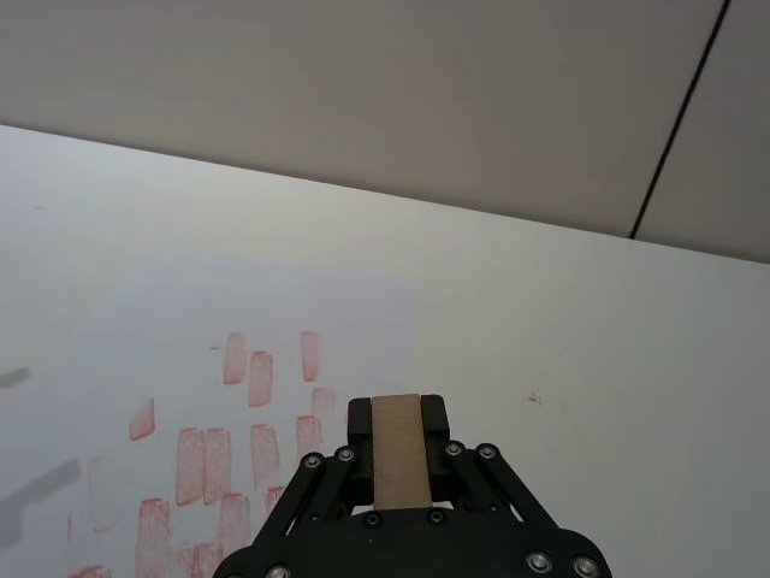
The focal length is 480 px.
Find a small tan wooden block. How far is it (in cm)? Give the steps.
Position in the image: (402, 487)
Edge pixels: (373, 453), (425, 450)
Span in pixels = √((425 − 373)² + (453 − 450)²) = 52 px
Real span ≈ 1.6 cm
Distance = focal length × real span ÷ span in pixels = 480 × 1.6 ÷ 52 = 14.8 cm
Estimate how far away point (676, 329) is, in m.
0.339
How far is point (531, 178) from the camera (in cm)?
42.8
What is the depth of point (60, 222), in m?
0.402
